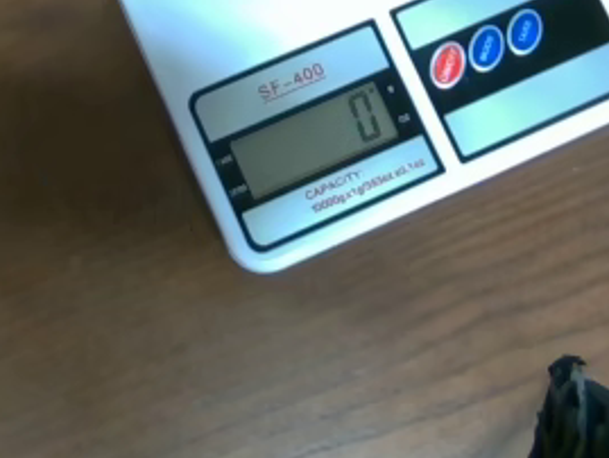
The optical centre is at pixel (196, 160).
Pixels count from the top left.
(1) Locate the blue TARE button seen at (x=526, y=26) in 3D relative to the camera. Output x, y, z in cm, where the axes are x right, y down, z forward.
Solution: 10.8, -4.4, 24.3
(2) Give me the signed offset of the grey display from the camera along each of the axes x right, y down, z forward, in cm.
Solution: 4.6, -1.0, 23.7
